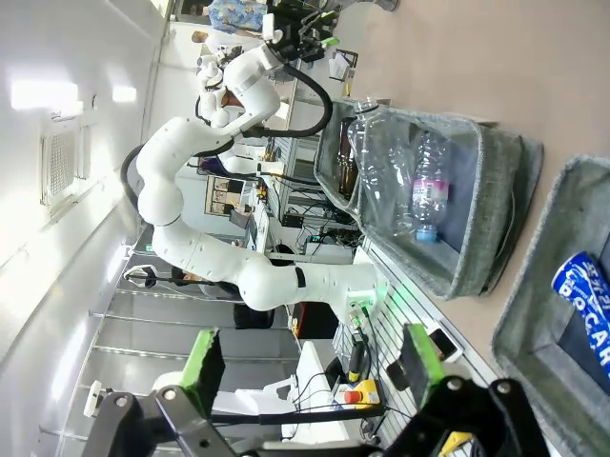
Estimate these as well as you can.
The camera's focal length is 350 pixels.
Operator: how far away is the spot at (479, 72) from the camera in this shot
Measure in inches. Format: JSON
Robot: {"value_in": 17.4}
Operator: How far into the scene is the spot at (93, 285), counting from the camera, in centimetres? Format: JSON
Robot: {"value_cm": 342.2}
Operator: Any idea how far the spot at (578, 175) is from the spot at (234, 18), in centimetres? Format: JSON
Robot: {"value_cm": 425.1}
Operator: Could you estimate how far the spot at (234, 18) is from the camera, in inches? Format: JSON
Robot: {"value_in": 136.8}
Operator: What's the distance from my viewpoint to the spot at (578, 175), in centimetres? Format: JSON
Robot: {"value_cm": 23.8}
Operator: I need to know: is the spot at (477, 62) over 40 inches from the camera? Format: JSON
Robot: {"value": false}
